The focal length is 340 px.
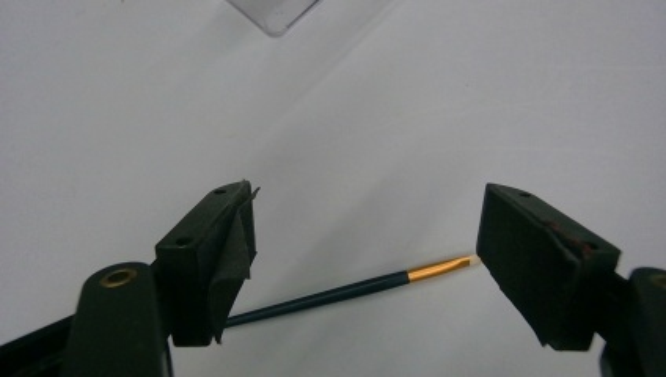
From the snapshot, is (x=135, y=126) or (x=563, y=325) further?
(x=135, y=126)

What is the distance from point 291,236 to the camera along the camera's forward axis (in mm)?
196

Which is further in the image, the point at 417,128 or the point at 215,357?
the point at 417,128

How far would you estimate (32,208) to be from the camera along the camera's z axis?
204 millimetres

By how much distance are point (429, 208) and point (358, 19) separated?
0.447ft

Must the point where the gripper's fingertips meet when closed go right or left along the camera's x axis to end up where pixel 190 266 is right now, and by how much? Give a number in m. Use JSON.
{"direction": "left", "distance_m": 0.038}

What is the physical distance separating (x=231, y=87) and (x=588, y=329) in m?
0.215

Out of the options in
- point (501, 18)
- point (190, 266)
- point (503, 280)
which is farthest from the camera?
point (501, 18)

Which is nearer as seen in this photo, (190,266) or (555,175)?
(190,266)

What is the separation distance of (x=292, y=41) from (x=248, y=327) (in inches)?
7.13

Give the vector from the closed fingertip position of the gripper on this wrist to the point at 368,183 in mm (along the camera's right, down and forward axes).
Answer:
(11, -10, 90)

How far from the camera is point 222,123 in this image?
0.708 ft

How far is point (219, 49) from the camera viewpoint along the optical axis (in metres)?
0.230

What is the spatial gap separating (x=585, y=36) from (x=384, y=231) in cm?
18.6

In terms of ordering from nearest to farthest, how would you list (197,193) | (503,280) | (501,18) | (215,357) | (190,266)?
(190,266) < (503,280) < (215,357) < (197,193) < (501,18)

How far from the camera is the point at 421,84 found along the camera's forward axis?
8.55 inches

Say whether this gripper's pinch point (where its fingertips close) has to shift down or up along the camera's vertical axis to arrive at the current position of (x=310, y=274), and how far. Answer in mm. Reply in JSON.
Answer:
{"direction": "down", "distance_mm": 42}

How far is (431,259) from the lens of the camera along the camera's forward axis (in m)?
0.191

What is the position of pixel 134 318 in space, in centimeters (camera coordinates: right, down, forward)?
(-3.2, 2.1, 5.5)

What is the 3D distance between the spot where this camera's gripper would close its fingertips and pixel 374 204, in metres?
0.088

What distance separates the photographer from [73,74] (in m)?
0.230

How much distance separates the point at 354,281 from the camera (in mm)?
189

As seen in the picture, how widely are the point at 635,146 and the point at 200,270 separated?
25.1 cm

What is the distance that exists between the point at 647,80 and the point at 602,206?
0.090m

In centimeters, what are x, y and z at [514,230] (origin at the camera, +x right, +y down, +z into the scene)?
(4.5, 1.0, 8.3)

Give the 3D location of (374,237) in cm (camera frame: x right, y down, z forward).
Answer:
(2.5, 2.9, 19.5)

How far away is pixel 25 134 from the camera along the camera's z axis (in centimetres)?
21.8
